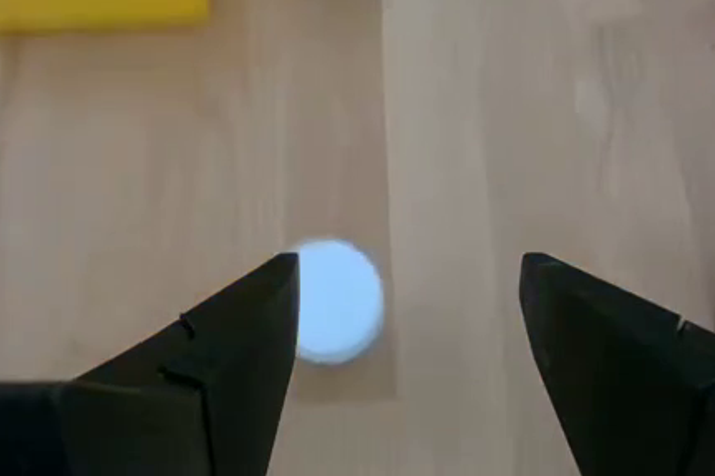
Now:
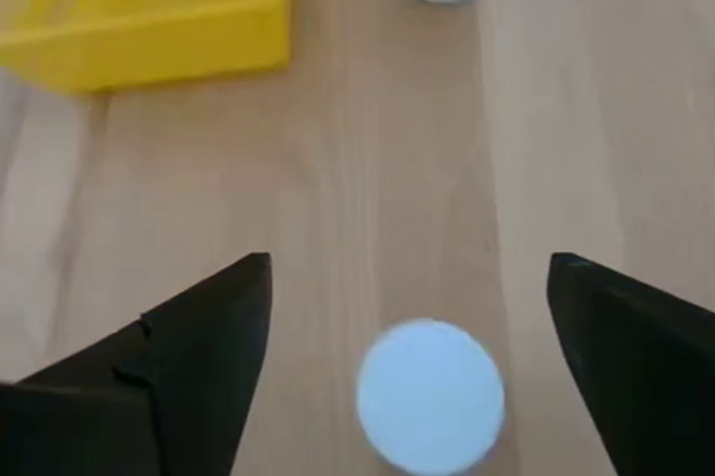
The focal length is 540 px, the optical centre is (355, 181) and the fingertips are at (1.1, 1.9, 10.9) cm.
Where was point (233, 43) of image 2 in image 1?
out of view
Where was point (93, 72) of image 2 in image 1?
[8, 14]
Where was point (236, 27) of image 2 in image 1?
out of view
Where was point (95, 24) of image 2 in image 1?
out of view
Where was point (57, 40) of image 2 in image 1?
out of view
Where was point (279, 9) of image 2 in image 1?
out of view
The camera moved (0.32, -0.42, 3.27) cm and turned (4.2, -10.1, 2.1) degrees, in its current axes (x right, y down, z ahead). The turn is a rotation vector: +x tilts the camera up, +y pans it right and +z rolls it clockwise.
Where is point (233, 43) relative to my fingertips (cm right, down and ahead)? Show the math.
In image 1: out of view, so can't triangulate
Estimated depth ≈ 23.9 cm
Right of the camera = (x − centre x) × depth / focal length = (233 − 355) × 23.9 / 540 = -5.4 cm
Down from the camera = (y − centre y) × depth / focal length = (43 − 181) × 23.9 / 540 = -6.1 cm
Offset = (right, down, depth) − fingertips = (-5.4, -6.1, 23.9) − (1.1, 1.9, 10.9) = (-6.5, -8.0, 13.0) cm
Is that point where the fingertips would close? no
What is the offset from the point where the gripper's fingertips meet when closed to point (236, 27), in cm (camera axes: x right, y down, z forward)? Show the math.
In image 1: out of view, so can't triangulate
Estimated depth ≈ 22.7 cm
Right of the camera = (x − centre x) × depth / focal length = (236 − 355) × 22.7 / 540 = -5.0 cm
Down from the camera = (y − centre y) × depth / focal length = (27 − 181) × 22.7 / 540 = -6.5 cm
Offset = (right, down, depth) − fingertips = (-5.0, -6.5, 22.7) − (1.1, 1.9, 10.9) = (-6.1, -8.4, 11.8) cm
Is that point where the fingertips would close? no
